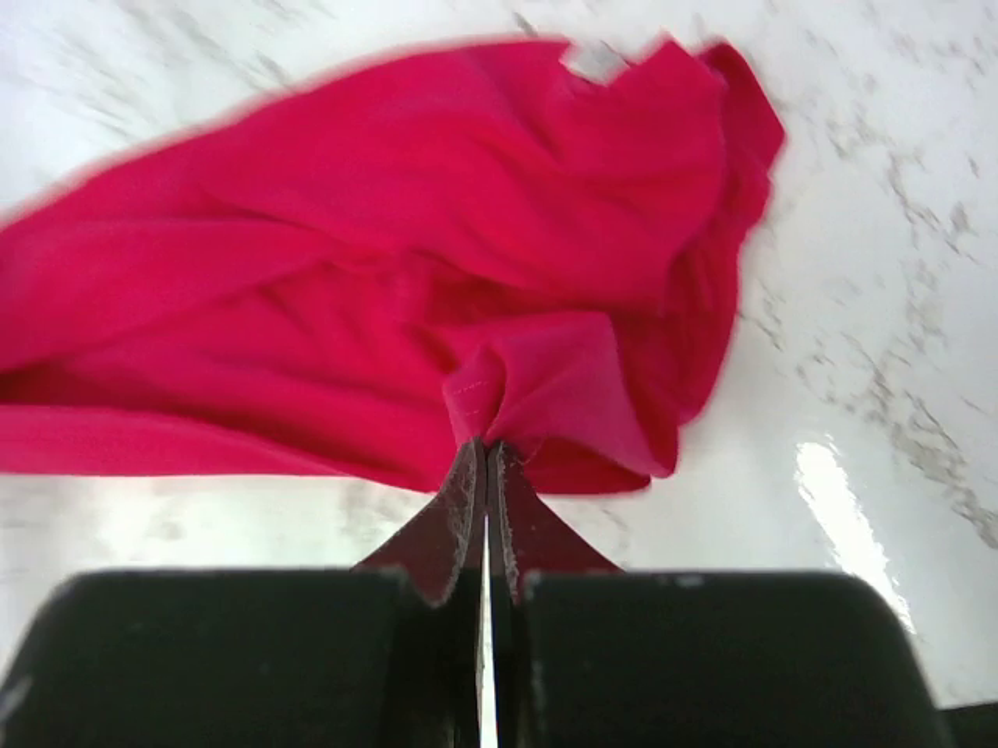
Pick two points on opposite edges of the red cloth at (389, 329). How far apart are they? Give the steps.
Physical span: about 22.1 cm
Opposite edges: (387, 481), (393, 60)
Apparent span = sqrt((393 - 387)^2 + (481 - 60)^2) = 421 px
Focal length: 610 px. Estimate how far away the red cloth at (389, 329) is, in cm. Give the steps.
Depth = focal length * physical span / apparent span = 610 * 22.1 / 421 = 32.0 cm
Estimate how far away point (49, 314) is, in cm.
41.4
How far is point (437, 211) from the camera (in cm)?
30.5
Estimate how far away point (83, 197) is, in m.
0.42
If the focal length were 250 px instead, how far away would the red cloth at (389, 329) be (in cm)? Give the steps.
Depth = focal length * physical span / apparent span = 250 * 22.1 / 421 = 13.1 cm
